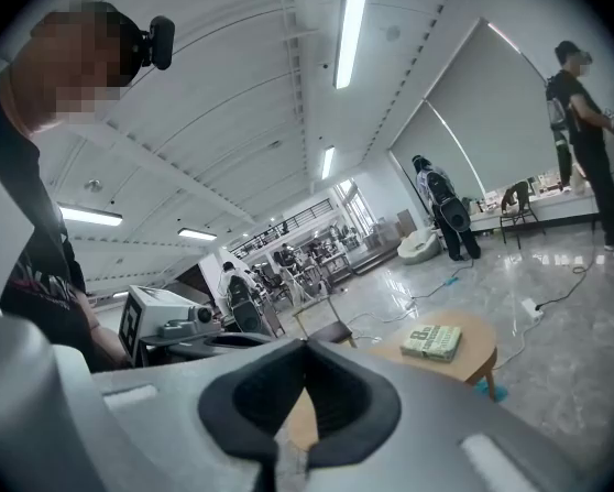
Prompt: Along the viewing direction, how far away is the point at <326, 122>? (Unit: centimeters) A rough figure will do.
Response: Roughly 248 centimeters from the viewpoint.

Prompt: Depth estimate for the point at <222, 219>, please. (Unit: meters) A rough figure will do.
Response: It's roughly 3.71 meters from the lens.

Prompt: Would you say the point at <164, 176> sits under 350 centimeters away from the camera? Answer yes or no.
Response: yes

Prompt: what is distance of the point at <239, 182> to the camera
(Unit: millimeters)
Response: 2809 millimeters, roughly.

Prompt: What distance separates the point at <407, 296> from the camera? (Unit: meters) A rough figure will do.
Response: Around 1.96 meters.

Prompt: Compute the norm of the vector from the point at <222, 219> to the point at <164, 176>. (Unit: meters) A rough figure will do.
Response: About 2.12 meters.

